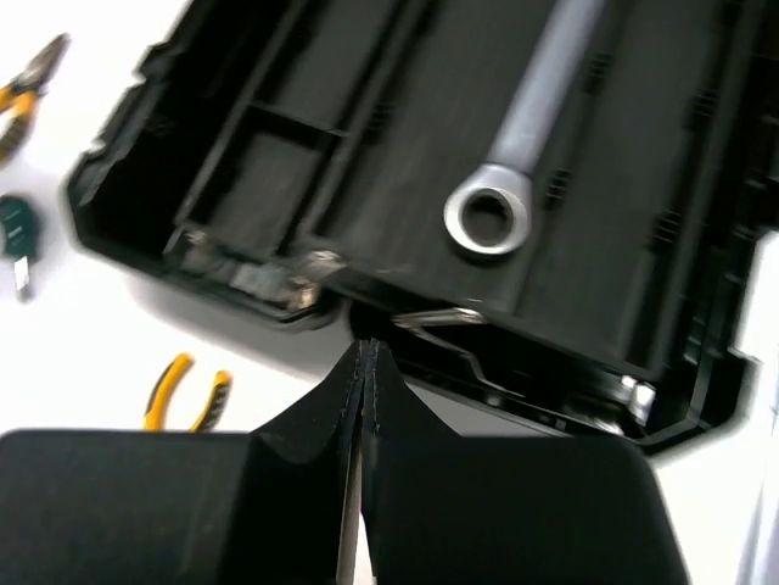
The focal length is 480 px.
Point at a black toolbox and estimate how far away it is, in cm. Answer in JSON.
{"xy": [280, 165], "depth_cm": 30.1}
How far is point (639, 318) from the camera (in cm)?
21.0
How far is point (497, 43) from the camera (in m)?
0.246
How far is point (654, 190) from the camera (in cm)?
22.8
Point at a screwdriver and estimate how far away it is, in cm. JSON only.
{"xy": [20, 222], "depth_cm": 42.9}
